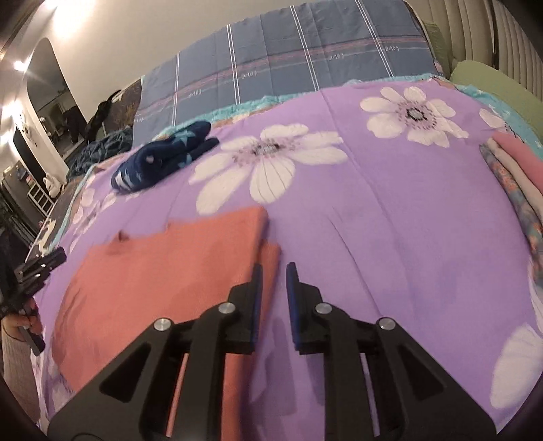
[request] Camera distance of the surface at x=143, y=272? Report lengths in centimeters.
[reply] 21.5 centimeters.
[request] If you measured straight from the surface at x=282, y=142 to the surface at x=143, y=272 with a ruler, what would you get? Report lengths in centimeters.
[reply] 28.7 centimeters.
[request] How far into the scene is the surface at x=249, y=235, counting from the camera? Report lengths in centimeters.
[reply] 18.2 centimeters.
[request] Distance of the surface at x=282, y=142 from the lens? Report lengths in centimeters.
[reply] 33.5 centimeters.
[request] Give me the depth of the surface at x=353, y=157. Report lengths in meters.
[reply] 0.246 meters.
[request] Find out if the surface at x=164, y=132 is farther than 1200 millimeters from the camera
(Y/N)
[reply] N.
